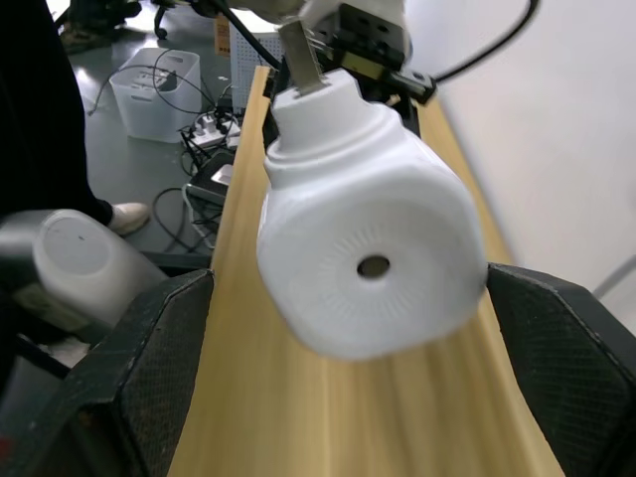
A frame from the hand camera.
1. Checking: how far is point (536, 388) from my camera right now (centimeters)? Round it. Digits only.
8
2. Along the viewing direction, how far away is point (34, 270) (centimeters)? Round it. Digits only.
30
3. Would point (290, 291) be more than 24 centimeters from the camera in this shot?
no
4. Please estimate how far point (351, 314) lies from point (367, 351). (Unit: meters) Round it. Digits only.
0.01
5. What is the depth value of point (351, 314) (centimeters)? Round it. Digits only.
10
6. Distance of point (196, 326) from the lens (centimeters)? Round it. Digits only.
9
